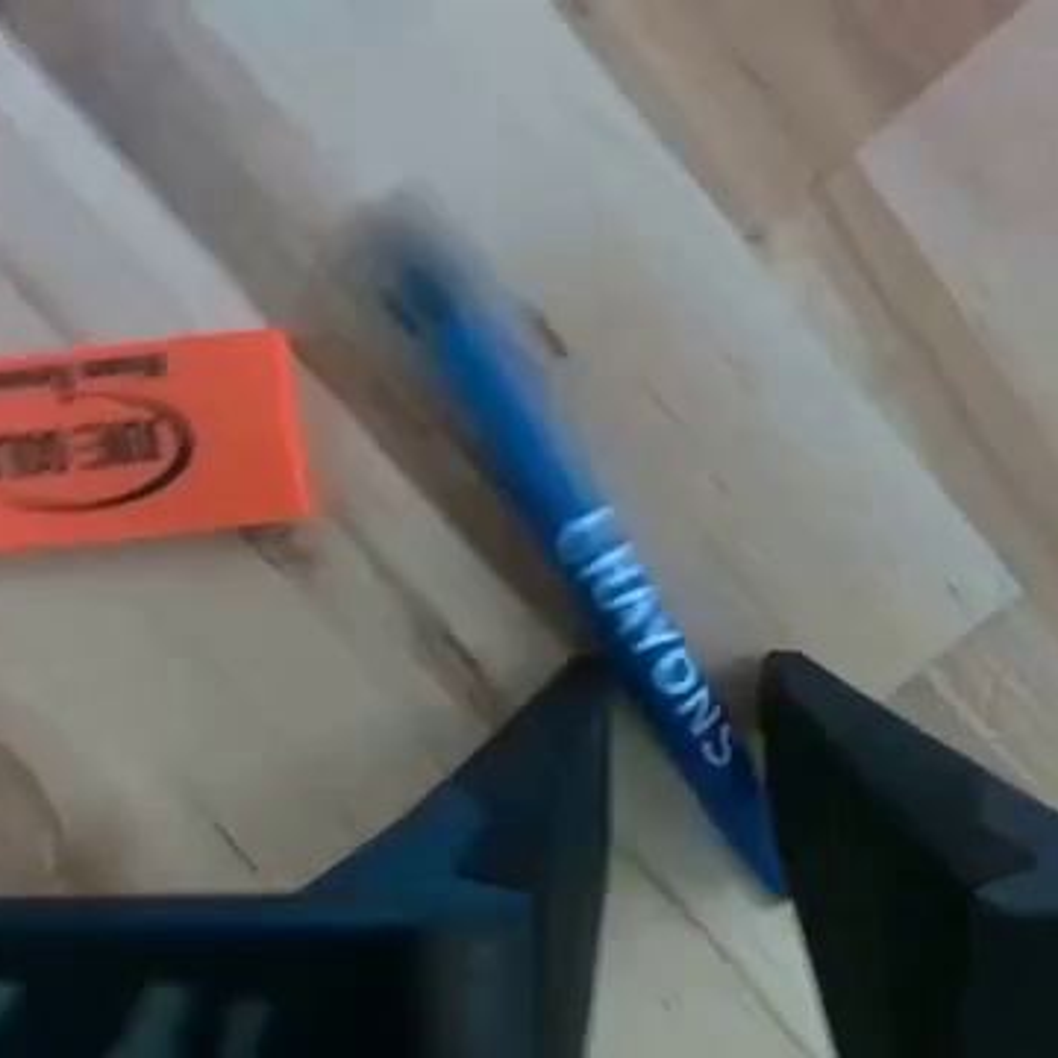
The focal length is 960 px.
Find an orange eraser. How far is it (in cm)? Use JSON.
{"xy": [104, 442], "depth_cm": 9.4}
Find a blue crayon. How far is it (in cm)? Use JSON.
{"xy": [445, 310], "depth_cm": 9.7}
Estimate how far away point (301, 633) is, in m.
0.103
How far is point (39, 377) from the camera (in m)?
0.093
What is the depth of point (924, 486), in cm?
10.3
